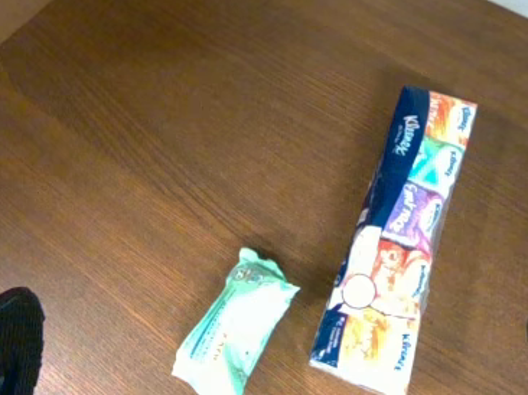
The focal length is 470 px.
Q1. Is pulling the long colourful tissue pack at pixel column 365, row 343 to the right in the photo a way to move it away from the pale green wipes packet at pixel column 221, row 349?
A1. yes

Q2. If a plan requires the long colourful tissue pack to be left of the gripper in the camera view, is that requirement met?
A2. no

